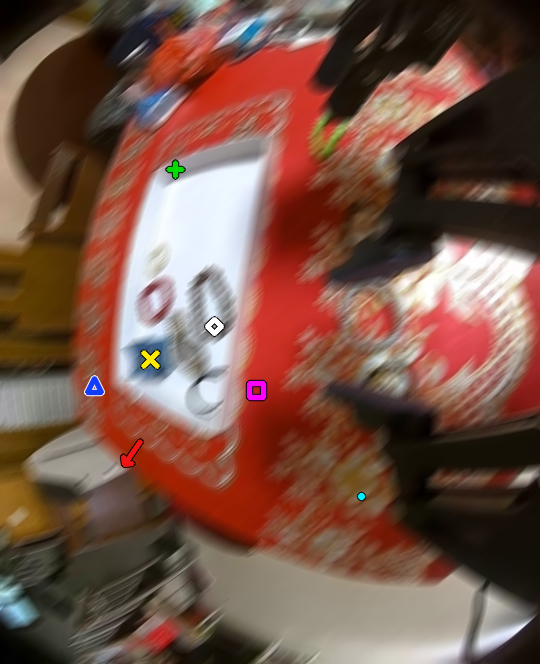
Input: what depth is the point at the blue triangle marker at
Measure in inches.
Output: Roughly 17.4 inches.
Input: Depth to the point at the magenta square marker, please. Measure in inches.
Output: 10.2 inches or so.
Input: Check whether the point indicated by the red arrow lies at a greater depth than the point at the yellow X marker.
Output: yes
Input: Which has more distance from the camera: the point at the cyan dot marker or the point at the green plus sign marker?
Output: That would be the point at the green plus sign marker.
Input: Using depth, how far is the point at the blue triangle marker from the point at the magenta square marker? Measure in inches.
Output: Just about 15.9 inches.
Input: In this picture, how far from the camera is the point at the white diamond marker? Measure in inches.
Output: 11.1 inches or so.
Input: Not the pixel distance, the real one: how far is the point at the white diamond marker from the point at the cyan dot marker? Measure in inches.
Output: 9.5 inches or so.
